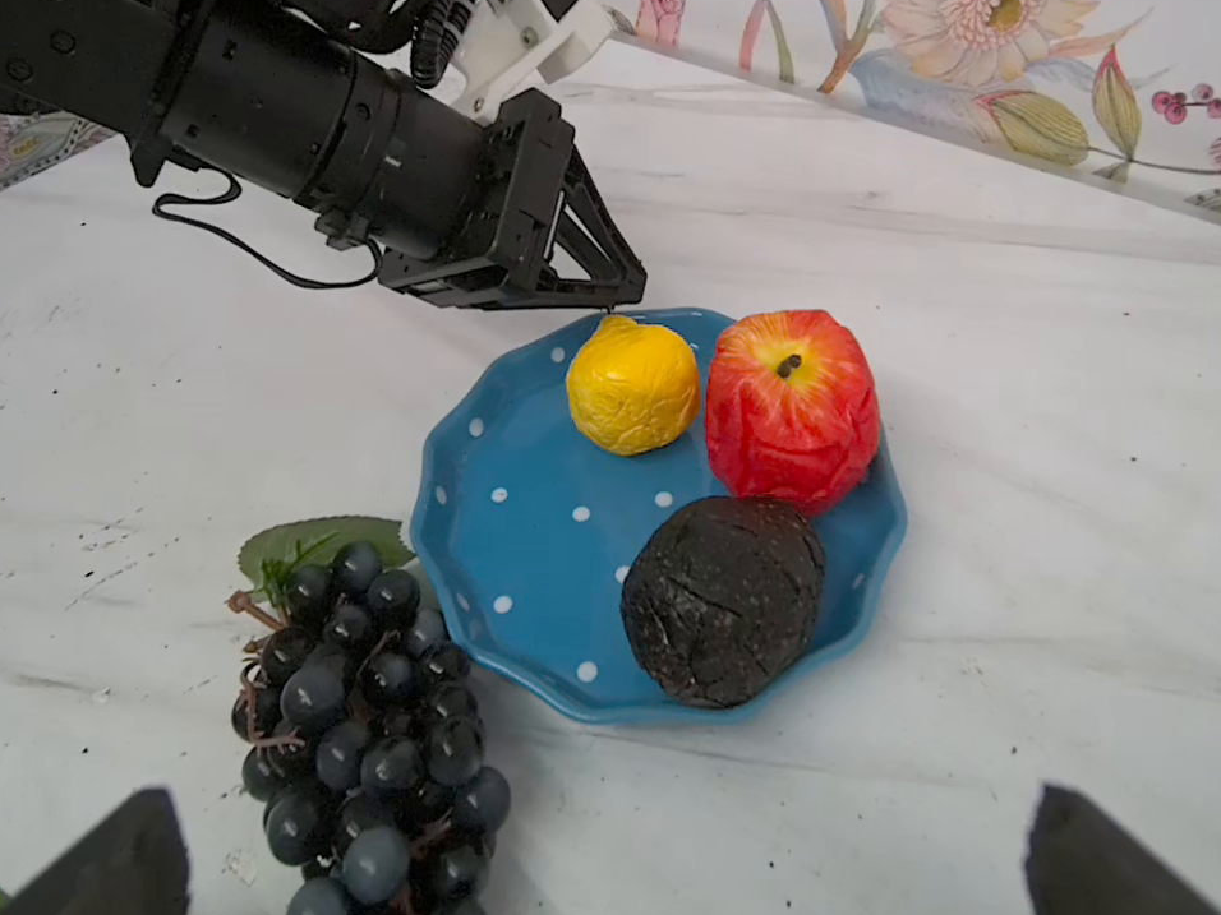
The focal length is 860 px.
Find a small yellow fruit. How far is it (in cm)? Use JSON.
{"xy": [635, 370], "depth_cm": 35.6}
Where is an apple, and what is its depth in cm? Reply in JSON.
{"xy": [788, 375], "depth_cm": 31.2}
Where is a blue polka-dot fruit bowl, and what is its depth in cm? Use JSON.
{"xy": [533, 518], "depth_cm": 36.2}
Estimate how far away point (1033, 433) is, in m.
0.38
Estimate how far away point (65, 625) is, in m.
0.36
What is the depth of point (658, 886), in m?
0.27
